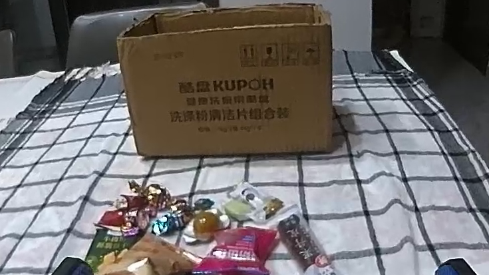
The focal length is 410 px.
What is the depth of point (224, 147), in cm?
47.6
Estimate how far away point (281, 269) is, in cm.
32.7
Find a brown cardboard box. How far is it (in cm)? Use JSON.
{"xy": [223, 80], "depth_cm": 43.5}
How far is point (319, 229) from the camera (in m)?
0.366
